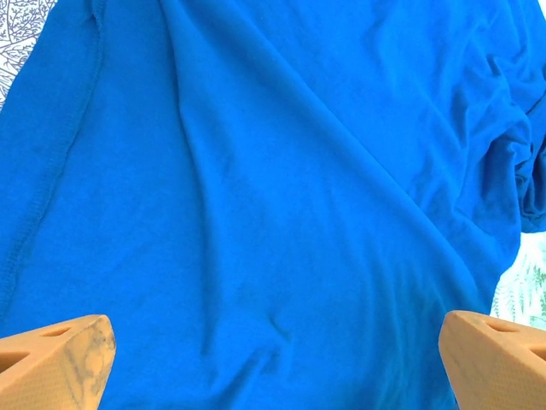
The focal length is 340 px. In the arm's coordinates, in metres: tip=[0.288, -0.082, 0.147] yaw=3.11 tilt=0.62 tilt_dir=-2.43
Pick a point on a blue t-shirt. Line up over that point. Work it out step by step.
Blue t-shirt: pixel (275, 184)
Going straight down, the gripper lands at: (175, 254)
Offset right in the picture ≈ 0.074 m
Offset up in the picture ≈ 0.045 m
Picture right, in the arm's axes = (cos(yaw), sin(yaw)) = (cos(3.11), sin(3.11)) = (-1.000, 0.032)
Picture up, in the arm's axes = (-sin(yaw), cos(yaw)) = (-0.032, -1.000)
Move = offset right × picture right + offset up × picture up = 0.074 × (-1.000, 0.032) + 0.045 × (-0.032, -1.000) = (-0.075, -0.043) m
Target = tip + move = (0.288, -0.082) + (-0.075, -0.043) = (0.213, -0.125) m
Length of the move = √((-0.075)² + (-0.043)²) = 0.086 m
Lined up to begin with (within 0.02 m)? 0.086 ≥ 0.02, so no
